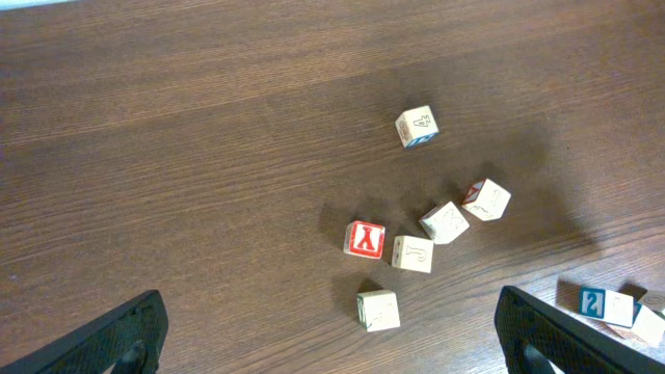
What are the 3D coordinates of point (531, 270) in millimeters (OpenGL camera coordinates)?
(214, -90, -363)

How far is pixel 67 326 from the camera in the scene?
0.291 metres

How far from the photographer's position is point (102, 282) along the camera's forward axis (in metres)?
0.302

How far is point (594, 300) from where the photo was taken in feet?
1.133

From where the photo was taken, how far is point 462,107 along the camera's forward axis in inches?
15.44

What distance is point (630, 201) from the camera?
0.398 metres

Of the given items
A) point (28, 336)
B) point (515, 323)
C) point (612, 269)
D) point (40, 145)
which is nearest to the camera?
point (515, 323)

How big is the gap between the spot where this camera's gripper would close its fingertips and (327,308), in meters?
0.244

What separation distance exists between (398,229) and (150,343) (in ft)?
0.944

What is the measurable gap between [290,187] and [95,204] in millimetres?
184

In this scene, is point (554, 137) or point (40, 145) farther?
point (554, 137)

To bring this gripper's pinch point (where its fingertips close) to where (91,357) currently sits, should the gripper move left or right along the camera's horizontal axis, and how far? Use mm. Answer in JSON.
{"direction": "left", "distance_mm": 48}

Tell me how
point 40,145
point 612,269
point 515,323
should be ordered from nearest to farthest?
point 515,323, point 40,145, point 612,269

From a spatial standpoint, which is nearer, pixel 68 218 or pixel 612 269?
pixel 68 218

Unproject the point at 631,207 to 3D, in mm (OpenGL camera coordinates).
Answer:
(353, -23, -397)

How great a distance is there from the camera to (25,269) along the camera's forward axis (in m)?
0.296

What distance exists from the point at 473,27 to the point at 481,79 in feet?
0.234

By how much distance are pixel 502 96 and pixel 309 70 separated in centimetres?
23.3

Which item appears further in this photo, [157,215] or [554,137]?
[554,137]

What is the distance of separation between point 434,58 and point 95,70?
37.0 centimetres

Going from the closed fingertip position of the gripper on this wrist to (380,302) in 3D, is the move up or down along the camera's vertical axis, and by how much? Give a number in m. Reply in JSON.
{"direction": "down", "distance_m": 0.070}

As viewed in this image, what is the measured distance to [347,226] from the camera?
1.098 ft

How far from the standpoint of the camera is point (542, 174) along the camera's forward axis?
0.389 metres

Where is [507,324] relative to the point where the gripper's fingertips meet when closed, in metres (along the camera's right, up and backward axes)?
(0.048, -0.003, 0.005)

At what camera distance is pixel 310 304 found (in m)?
0.323

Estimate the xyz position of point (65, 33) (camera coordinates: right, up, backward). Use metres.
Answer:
(-0.276, 0.159, -0.344)

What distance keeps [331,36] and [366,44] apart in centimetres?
4.1
